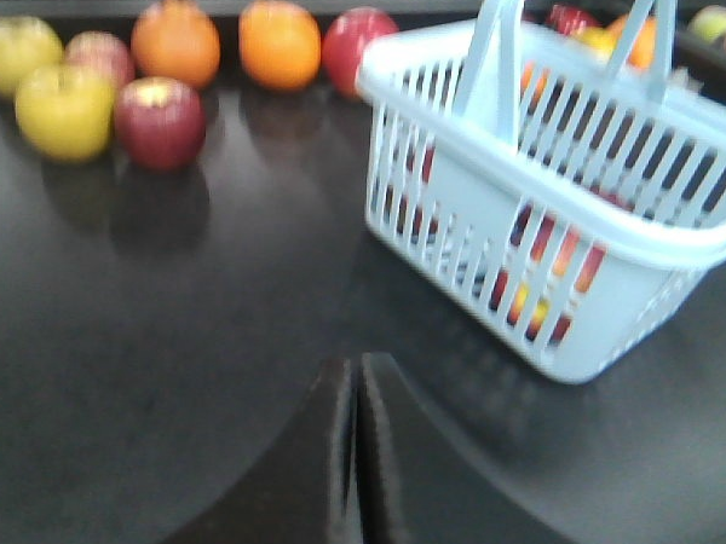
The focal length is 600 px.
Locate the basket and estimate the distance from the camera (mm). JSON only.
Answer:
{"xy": [552, 212], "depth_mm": 329}

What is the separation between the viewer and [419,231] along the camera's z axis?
1.523 ft

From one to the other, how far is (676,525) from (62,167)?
0.538m

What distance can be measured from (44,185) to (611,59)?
47.6cm

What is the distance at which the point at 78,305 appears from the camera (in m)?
0.414

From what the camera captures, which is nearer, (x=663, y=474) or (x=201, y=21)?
(x=663, y=474)

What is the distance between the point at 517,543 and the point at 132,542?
0.295m

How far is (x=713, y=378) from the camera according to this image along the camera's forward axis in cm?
44.1

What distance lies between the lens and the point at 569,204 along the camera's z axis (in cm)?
31.9

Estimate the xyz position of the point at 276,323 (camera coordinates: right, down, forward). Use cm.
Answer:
(-6.1, 3.7, 42.5)

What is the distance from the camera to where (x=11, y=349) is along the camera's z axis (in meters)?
0.379

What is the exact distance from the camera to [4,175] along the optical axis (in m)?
0.512

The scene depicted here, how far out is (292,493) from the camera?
0.236 ft

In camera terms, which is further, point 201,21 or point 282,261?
point 201,21

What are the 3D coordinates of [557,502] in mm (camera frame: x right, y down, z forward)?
(111, 132, 352)

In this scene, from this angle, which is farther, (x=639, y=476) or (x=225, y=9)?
(x=225, y=9)

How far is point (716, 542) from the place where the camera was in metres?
0.347

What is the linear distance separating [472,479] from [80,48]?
0.636m
